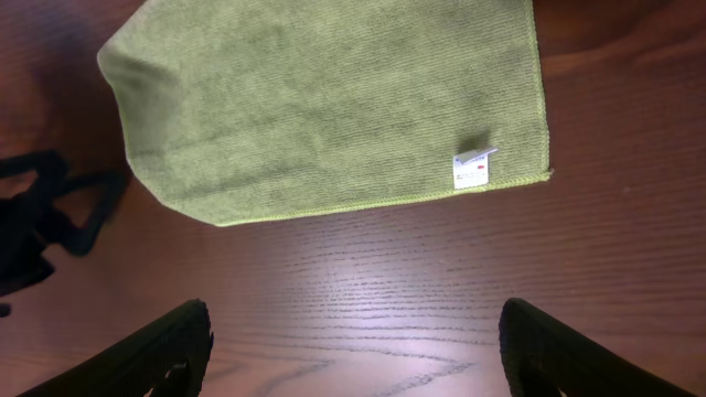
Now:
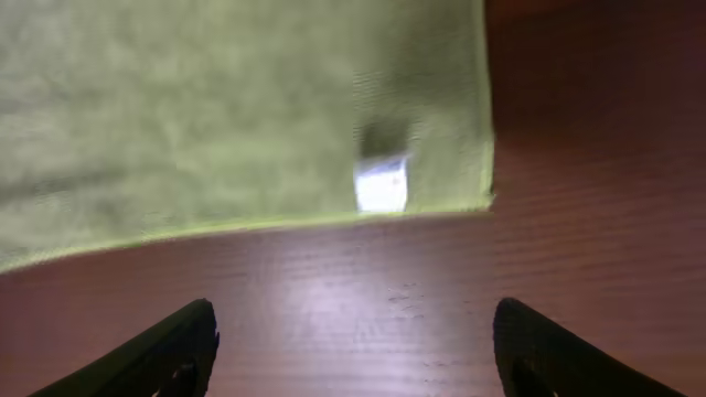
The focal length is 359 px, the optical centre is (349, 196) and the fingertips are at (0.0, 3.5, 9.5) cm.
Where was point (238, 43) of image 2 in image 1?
[364, 80]
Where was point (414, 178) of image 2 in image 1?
[493, 163]
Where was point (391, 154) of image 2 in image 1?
[477, 149]
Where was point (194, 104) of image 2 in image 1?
[333, 122]
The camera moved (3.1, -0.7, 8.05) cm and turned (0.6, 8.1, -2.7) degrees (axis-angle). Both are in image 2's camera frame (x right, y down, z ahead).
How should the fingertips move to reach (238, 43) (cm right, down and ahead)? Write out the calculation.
Match in image 1: (364, 80)
Lens distortion: small
Without the rotation = (364, 80) rotated by (-0.6, -8.1, 2.7) degrees = (319, 83)
Parallax in x = 319 − 238 = 81 px
Pixels from centre = 319 − 349 = -30 px
Depth = (focal length × move right − pixels from centre × move ahead) / parallax = (359 × 3.1 − (-30) × 8.05) / 81 = (1112.9 − (-241.5)) / 81 = 1354.4 / 81 = 16.7 cm
Right of the camera = (x − centre x) × depth / focal length = (238 − 349) × 16.7 / 359 = -5.2 cm
Down from the camera = (y − centre y) × depth / focal length = (43 − 196) × 16.7 / 359 = -7.1 cm
From the fingertips = (right, down, depth) − fingertips = (-5.2, -7.1, 16.7) − (0.0, 3.5, 9.5) = (-5.2, -10.6, 7.2) cm
Is that point where the fingertips would close? no
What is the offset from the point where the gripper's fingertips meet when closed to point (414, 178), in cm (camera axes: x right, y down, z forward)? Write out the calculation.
Match in image 1: (493, 163)
Lens distortion: small
Without the rotation = (493, 163) rotated by (-0.6, -8.1, 2.7) degrees = (438, 174)
Parallax in x = 438 − 414 = 24 px
Pixels from centre = 438 − 349 = 89 px
Depth = (focal length × move right − pixels from centre × move ahead) / parallax = (359 × 3.1 − 89 × 8.05) / 24 = (1112.9 − 716.45) / 24 = 396.45 / 24 = 16.5 cm
Right of the camera = (x − centre x) × depth / focal length = (414 − 349) × 16.5 / 359 = 3.0 cm
Down from the camera = (y − centre y) × depth / focal length = (178 − 196) × 16.5 / 359 = -0.8 cm
From the fingertips = (right, down, depth) − fingertips = (3.0, -0.8, 16.5) − (0.0, 3.5, 9.5) = (3.0, -4.3, 7.0) cm
Is that point where the fingertips would close? no
